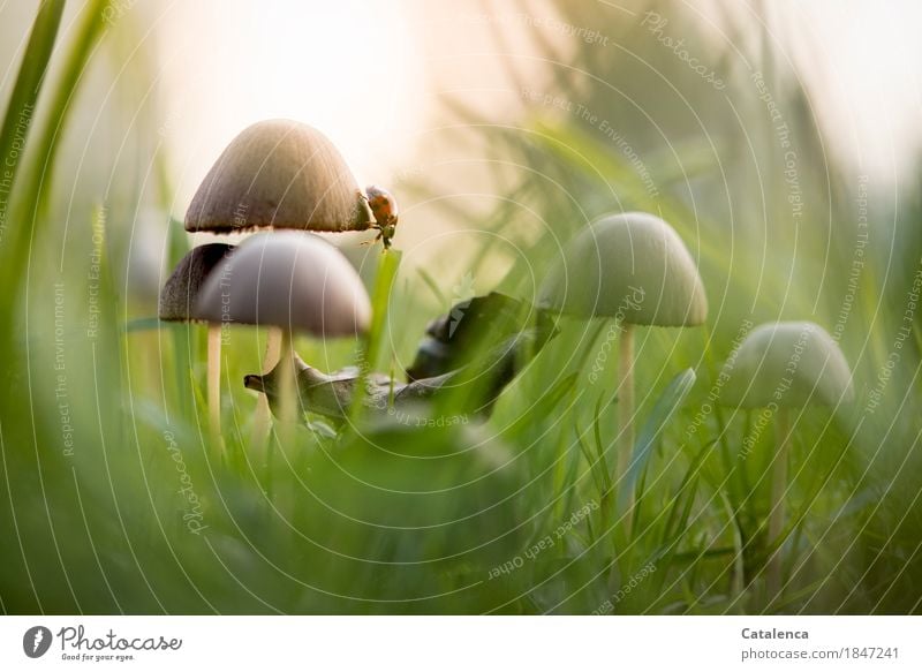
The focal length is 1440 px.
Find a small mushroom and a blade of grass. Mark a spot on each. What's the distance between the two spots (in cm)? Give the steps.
Small mushroom: pixel (628, 291), depth ~ 17.5 cm
Blade of grass: pixel (654, 431), depth ~ 18.4 cm
Gap in the image plane ~ 1.8 cm
Depth gap = 18.4 - 17.5 = 0.9 cm
Distance = sqrt(gap in the image plane**2 + depth gap**2) = sqrt(1.8**2 + 0.9**2) = 2.0 cm
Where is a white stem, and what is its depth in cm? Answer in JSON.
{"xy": [626, 412], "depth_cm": 18.4}
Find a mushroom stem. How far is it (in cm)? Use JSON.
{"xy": [779, 497], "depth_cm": 18.6}
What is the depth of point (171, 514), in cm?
17.9
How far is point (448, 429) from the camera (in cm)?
18.0
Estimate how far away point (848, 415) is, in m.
0.188
